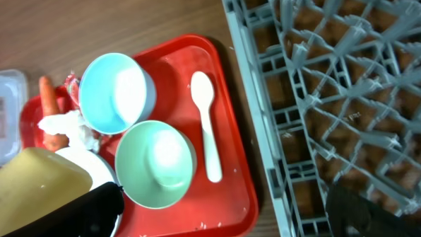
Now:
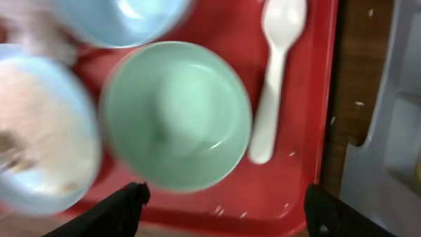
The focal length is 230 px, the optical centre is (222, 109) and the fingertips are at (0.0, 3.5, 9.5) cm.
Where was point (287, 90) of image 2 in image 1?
[218, 131]
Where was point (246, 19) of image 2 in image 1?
[185, 98]
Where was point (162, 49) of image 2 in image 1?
[140, 127]
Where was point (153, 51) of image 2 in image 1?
[136, 129]
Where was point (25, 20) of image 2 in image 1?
[77, 133]
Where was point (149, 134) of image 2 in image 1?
[149, 182]
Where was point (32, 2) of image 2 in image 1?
[77, 122]
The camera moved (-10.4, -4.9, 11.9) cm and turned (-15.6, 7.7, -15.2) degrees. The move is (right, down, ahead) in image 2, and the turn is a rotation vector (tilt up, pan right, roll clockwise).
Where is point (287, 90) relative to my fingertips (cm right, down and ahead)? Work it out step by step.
In image 1: (218, 131)
Lens distortion: small
Without the rotation = (218, 131) rotated by (15.6, -7.7, 15.2) degrees = (189, 62)
Shift in x = 189 - 287 = -98 px
Pixels from centre = 189 - 222 = -33 px
Depth = (focal length * move right - pixels from centre * move ahead) / shift = (230 * (-10.4) - (-33) * 11.9) / (-98) = (-2392 - (-392.7)) / (-98) = -1999.3 / (-98) = 20.4 cm
Right of the camera = (x - centre x) * depth / focal length = (287 - 222) * 20.4 / 230 = 5.8 cm
Down from the camera = (y - centre y) * depth / focal length = (90 - 109) * 20.4 / 230 = -1.7 cm
Offset = (right, down, depth) - fingertips = (5.8, -1.7, 20.4) - (0.0, 3.5, 9.5) = (5.8, -5.2, 10.9) cm
Between the fingers? no
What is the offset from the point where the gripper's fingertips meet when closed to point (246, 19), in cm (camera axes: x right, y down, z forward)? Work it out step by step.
In image 1: (185, 98)
Lens distortion: small
Without the rotation = (185, 98) rotated by (15.6, -7.7, 15.2) degrees = (163, 17)
Shift in x = 163 - 246 = -83 px
Pixels from centre = 163 - 222 = -59 px
Depth = (focal length * move right - pixels from centre * move ahead) / shift = (230 * (-10.4) - (-59) * 11.9) / (-83) = (-2392 - (-702.1)) / (-83) = -1689.9 / (-83) = 20.4 cm
Right of the camera = (x - centre x) * depth / focal length = (246 - 222) * 20.4 / 230 = 2.1 cm
Down from the camera = (y - centre y) * depth / focal length = (19 - 109) * 20.4 / 230 = -8.0 cm
Offset = (right, down, depth) - fingertips = (2.1, -8.0, 20.4) - (0.0, 3.5, 9.5) = (2.1, -11.5, 10.9) cm
Between the fingers? no
